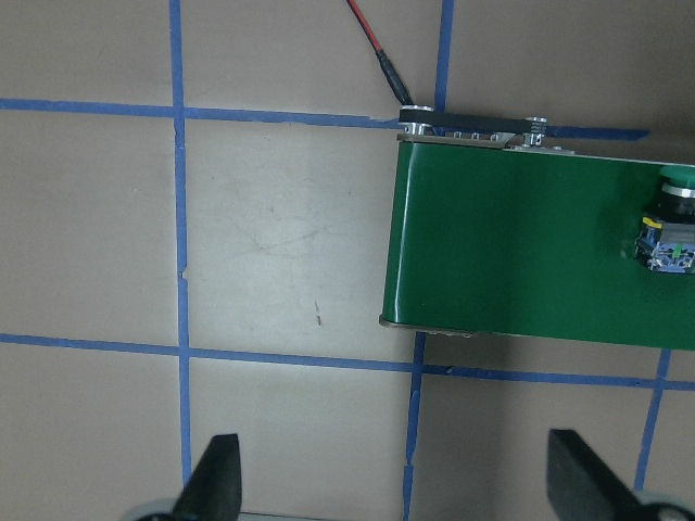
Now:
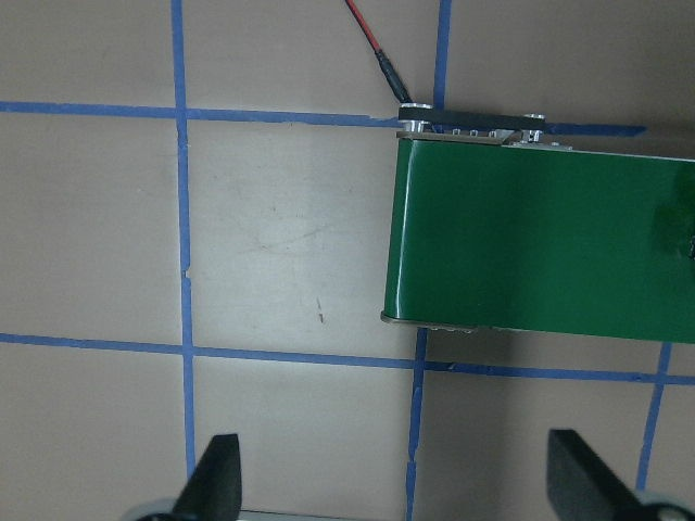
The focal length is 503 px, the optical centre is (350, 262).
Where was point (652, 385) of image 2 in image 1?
[650, 390]
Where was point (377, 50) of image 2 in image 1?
[378, 50]
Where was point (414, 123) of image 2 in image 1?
[415, 125]
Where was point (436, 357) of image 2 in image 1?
[434, 361]
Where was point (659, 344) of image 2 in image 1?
[658, 350]
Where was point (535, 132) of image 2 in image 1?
[537, 136]
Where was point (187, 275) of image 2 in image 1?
[184, 276]
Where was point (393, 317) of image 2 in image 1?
[392, 321]
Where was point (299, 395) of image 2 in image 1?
[296, 397]
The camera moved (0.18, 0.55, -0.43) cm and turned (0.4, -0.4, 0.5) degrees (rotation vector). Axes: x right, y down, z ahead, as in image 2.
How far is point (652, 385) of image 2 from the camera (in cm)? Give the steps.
Match in image 1: (650, 390)
Lens distortion: small
Without the rotation = (650, 390) rotated by (-0.4, 0.4, -0.5) degrees = (656, 392)
Shift in y = 392 - 385 = 7 px, too small to triangulate
Depth by eye ≈ 50.5 cm
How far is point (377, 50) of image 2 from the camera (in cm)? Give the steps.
Match in image 1: (378, 50)
Lens distortion: small
Without the rotation = (378, 50) rotated by (-0.4, 0.4, -0.5) degrees = (380, 54)
Shift in y = 54 - 50 = 4 px, too small to triangulate
Depth by eye ≈ 44.7 cm
